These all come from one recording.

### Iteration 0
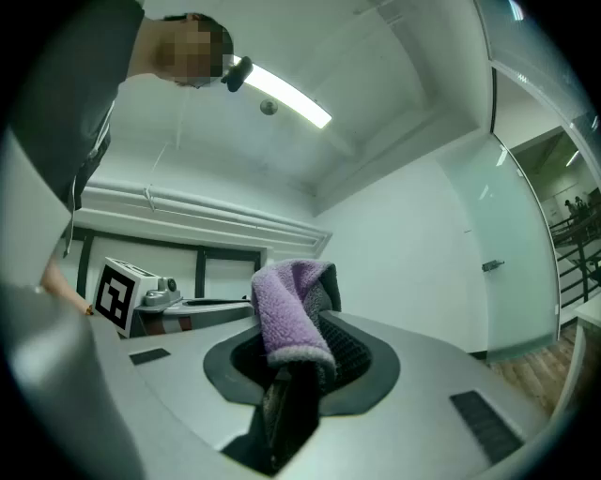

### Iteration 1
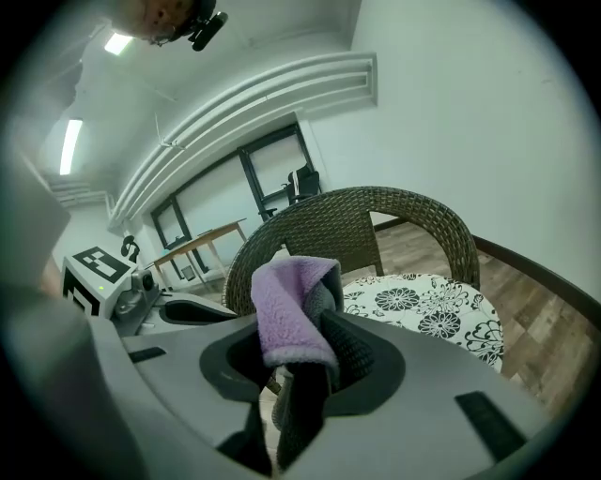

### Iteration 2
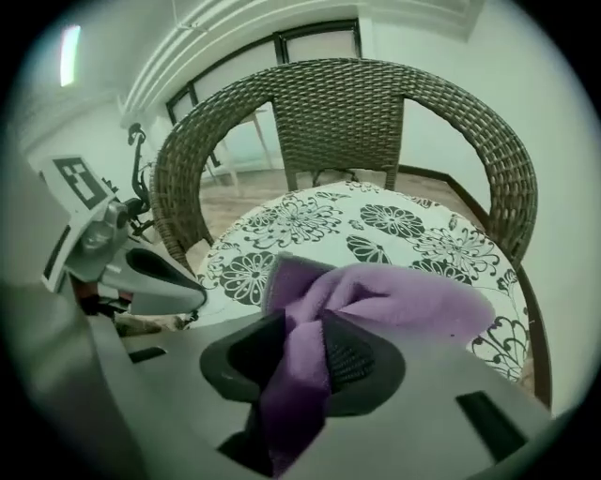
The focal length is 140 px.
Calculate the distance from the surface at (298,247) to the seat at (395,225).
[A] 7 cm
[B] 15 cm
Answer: [B]
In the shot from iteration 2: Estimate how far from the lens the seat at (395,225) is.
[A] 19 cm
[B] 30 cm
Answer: [A]
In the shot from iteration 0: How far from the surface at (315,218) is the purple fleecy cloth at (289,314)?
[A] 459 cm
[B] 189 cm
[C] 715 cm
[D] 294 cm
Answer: [D]
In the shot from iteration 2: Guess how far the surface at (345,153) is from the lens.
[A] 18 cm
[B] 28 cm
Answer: [B]
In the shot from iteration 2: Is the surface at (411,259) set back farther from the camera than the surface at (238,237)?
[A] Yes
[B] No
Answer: [B]
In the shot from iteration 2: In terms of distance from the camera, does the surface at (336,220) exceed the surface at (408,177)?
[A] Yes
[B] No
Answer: [B]
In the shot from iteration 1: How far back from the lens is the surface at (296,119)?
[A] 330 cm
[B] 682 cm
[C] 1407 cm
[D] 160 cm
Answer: [D]
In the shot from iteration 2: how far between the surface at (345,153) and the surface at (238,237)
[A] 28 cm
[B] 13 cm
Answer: [A]
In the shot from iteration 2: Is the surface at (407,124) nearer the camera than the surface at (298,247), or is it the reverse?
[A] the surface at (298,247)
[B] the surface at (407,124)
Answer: [A]
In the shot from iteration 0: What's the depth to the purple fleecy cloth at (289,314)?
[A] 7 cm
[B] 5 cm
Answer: [A]
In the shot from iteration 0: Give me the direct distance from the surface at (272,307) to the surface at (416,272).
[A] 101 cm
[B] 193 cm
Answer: [B]
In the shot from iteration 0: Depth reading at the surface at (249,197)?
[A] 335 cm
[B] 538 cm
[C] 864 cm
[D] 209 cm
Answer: [D]
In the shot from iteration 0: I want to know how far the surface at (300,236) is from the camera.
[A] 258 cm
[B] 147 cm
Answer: [A]
